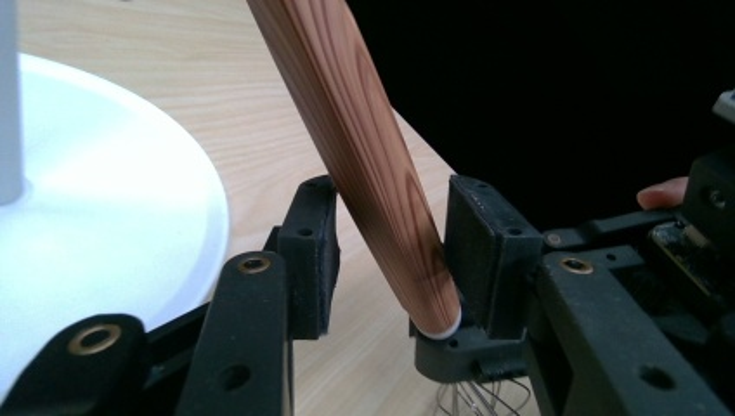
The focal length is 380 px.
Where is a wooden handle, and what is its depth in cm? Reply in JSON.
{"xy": [314, 42], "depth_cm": 7.1}
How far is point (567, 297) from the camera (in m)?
0.06
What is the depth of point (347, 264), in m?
0.27
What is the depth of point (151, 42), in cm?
31.1
